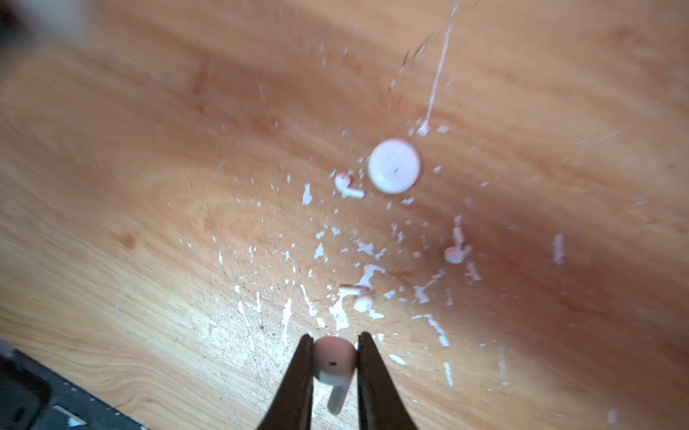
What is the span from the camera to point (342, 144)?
253 mm

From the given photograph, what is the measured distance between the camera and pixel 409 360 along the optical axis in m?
0.22

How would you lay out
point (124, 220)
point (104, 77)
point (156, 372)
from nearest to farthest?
point (156, 372) → point (124, 220) → point (104, 77)

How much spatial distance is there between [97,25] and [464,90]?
41.5 centimetres

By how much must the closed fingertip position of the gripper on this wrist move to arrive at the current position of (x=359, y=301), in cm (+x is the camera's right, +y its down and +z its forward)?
(2.3, 3.2, 13.2)

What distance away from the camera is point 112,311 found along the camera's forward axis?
22.0cm

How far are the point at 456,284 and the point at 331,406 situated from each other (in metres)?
0.18

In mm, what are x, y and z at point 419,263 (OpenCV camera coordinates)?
(80, 51, 234)

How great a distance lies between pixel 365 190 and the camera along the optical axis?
245 millimetres

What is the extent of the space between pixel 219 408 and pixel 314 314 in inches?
4.25

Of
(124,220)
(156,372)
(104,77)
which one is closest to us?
(156,372)

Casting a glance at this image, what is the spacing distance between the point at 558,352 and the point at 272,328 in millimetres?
265

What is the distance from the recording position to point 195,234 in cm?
23.4

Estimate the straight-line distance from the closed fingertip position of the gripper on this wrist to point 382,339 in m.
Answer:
0.15

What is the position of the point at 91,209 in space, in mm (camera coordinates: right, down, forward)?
(-239, 2, 235)

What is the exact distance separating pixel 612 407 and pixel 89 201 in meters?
0.52

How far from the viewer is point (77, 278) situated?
0.22m

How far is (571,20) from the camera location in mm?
285

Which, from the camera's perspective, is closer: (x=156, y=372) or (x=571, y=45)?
(x=156, y=372)

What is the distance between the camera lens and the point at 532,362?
0.725 ft

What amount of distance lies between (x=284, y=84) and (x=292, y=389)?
0.871 feet

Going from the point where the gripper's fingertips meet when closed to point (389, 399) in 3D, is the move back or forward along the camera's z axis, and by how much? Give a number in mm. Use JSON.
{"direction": "back", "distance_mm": 32}

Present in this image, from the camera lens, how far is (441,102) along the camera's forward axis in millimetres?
264

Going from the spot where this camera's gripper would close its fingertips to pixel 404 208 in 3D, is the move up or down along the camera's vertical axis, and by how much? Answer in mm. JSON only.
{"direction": "up", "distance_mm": 49}

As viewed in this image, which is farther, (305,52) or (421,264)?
(305,52)

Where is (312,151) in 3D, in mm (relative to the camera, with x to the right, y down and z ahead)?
(-25, -54, 251)

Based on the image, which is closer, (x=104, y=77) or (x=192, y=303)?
(x=192, y=303)
